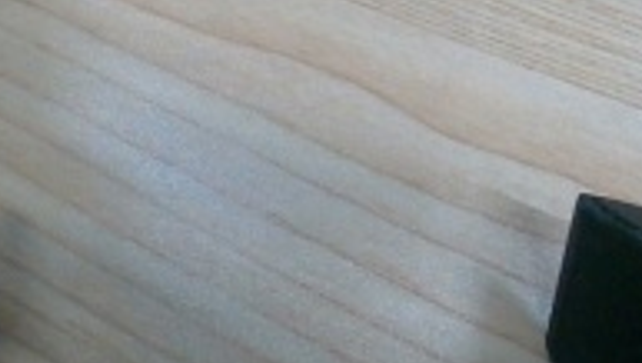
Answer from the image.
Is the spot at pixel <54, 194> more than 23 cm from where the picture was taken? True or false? False.
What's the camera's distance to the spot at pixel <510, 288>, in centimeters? 11.2
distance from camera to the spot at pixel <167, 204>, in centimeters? 11.0
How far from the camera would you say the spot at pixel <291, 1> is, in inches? 5.3
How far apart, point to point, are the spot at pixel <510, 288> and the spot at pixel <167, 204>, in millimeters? 52
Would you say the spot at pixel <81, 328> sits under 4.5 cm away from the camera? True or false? False.
